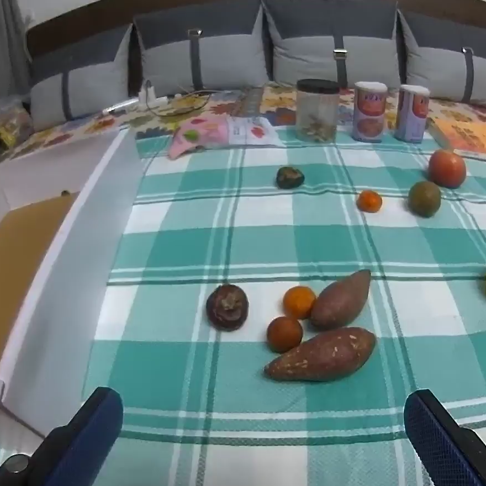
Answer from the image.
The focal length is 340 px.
Q1. Counting items across the picture from one side, which side, right or left, should you count from for the sweet potato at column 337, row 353 to be counted after the dark wrinkled fruit at column 227, row 303?
A1. left

Q2. Which half of the photo should I crop off to keep the part of the white box at column 37, row 383, right or left?
A2. right

Q3. After a 90-degree clockwise rotation of the image, is the dark wrinkled fruit at column 227, row 303 positioned below or above the sweet potato?
A3. above

Q4. To drag the white box at column 37, row 383 toward the middle of the image, which side of it do you hold, right or left?
A4. right

